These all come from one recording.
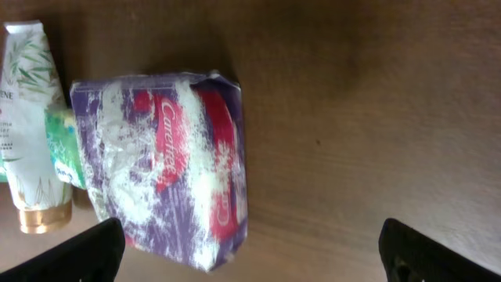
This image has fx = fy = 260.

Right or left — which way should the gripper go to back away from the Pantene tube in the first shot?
Right
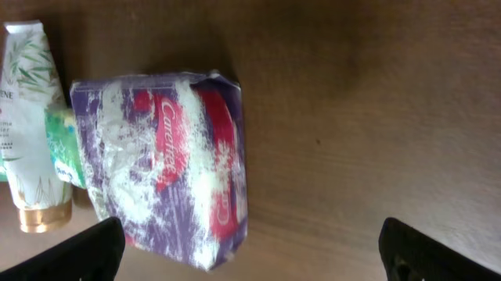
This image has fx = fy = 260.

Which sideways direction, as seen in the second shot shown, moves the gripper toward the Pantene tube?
Left
